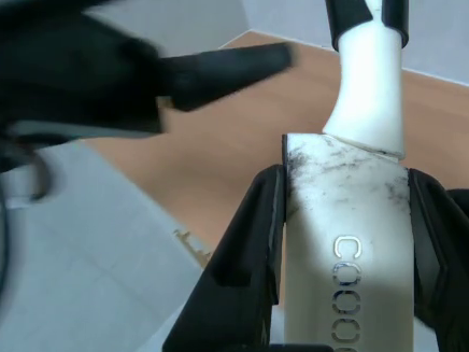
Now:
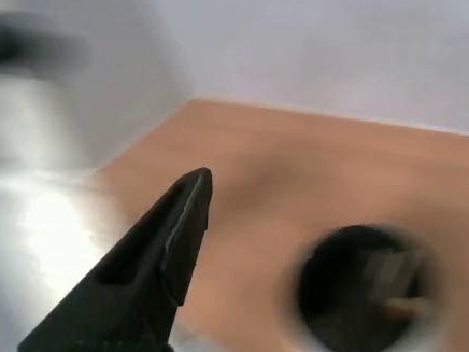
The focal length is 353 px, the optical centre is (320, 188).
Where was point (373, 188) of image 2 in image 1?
[464, 153]
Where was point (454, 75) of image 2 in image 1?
out of view
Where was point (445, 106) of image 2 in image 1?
out of view
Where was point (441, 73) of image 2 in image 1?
out of view
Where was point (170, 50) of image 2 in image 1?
out of view
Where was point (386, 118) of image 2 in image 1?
out of view
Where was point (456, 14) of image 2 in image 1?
out of view
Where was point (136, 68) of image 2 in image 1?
out of view
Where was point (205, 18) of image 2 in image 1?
out of view
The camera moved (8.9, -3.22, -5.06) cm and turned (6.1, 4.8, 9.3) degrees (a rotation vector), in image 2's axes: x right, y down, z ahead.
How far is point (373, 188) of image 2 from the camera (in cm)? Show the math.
In image 1: (464, 153)
Lens distortion: small
Corrected for the turn = (464, 153) rotated by (-6.1, -4.8, -9.3) degrees = (425, 171)
Disparity in x = 425 - 373 = 52 px
Pixels from centre = 425 - 320 = 105 px
Depth = (focal length * move right - pixels from centre * move ahead) / disparity = (353 * 8.9 - 105 * (-5.06)) / 52 = (3141.7 - (-531.3)) / 52 = 3673 / 52 = 70.6 cm
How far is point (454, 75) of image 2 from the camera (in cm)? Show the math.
In image 1: out of view, so can't triangulate
Estimated depth: about 61.6 cm
